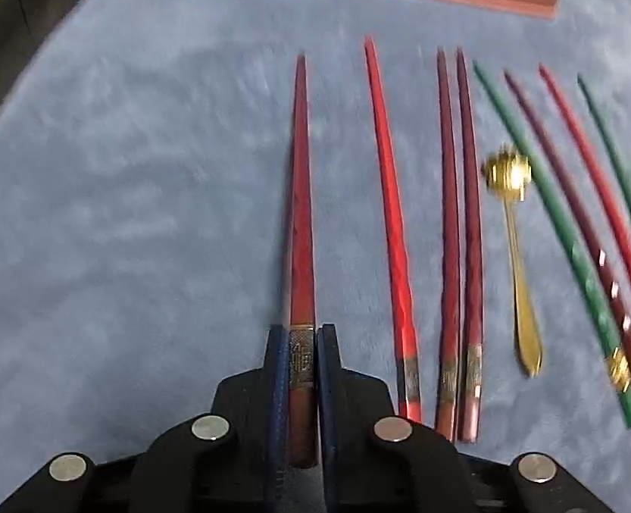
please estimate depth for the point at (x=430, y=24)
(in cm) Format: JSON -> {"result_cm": 29.9}
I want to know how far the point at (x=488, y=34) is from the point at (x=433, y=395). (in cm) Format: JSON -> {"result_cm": 26.4}
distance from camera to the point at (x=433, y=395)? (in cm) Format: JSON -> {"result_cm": 18.2}
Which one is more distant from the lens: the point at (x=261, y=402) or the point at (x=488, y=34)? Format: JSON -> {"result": "point at (x=488, y=34)"}
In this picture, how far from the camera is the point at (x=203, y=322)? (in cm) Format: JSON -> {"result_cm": 18.6}
